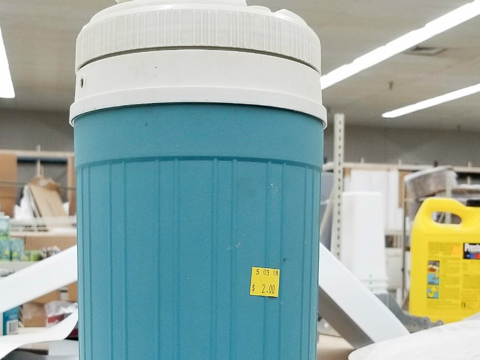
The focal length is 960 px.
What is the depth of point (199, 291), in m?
0.586
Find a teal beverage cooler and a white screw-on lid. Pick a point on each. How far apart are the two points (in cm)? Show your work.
Teal beverage cooler: at (196, 262), depth ≈ 58.6 cm
White screw-on lid: at (194, 27), depth ≈ 58.3 cm
Offset across the image ≈ 14.2 cm
Depth offset = 58.6 − 58.3 = 0.3 cm
Total distance = √(offset across the image² + depth offset²) = √(14.2² + 0.3²) = 14.2 cm
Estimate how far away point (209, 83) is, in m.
0.583
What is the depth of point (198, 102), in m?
0.583
